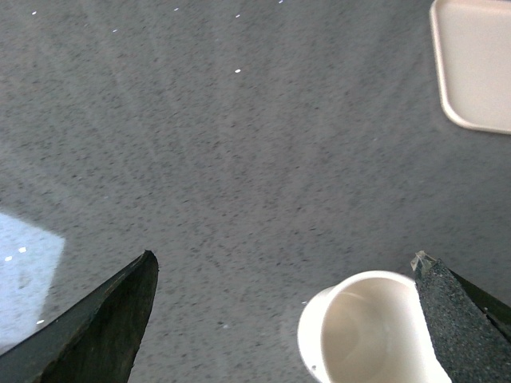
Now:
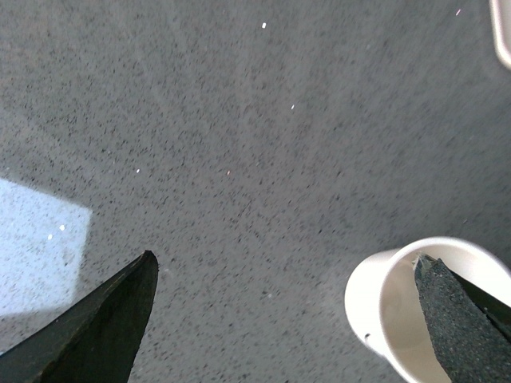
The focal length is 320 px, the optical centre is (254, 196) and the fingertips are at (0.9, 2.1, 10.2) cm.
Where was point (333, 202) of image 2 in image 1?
[292, 236]
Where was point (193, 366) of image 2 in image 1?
out of view
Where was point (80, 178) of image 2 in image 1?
[47, 201]
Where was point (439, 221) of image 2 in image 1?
[391, 258]
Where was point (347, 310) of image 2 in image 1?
[300, 344]
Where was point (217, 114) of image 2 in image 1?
[188, 148]
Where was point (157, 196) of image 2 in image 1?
[123, 223]
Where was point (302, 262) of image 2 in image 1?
[259, 293]
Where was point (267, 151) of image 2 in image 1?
[232, 185]
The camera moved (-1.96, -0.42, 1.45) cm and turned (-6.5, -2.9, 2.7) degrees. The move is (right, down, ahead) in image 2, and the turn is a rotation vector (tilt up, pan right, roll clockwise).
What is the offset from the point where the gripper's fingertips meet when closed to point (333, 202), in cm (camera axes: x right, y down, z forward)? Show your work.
Same point in image 1: (292, 236)
Lens distortion: small
Without the rotation = (292, 236) rotated by (6.5, 2.9, -2.7) degrees = (309, 197)
Disparity in x = 309 - 333 = -24 px
Pixels from centre = 309 - 254 = 55 px
Depth = (focal length * move right - pixels from centre * move ahead) / disparity = (320 * (-1.96) - 55 * 1.45) / (-24) = (-627.2 - 79.75) / (-24) = -706.95 / (-24) = 29.5 cm
Right of the camera = (x - centre x) * depth / focal length = (333 - 254) * 29.5 / 320 = 7.3 cm
Down from the camera = (y - centre y) * depth / focal length = (202 - 196) * 29.5 / 320 = 0.6 cm
Offset = (right, down, depth) - fingertips = (7.3, 0.6, 29.5) - (0.9, 2.1, 10.2) = (6.4, -1.5, 19.3) cm
Would the fingertips close on that exact spot? no
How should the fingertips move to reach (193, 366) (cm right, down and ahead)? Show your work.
Same point in image 1: out of view, so can't triangulate
Estimated depth: about 26.3 cm
Right of the camera: about -5.1 cm
Down from the camera: about 14.2 cm
Offset = (right, down, depth) - fingertips = (-5.1, 14.2, 26.3) - (0.9, 2.1, 10.2) = (-6.0, 12.1, 16.1) cm
Would the fingertips close on that exact spot? no
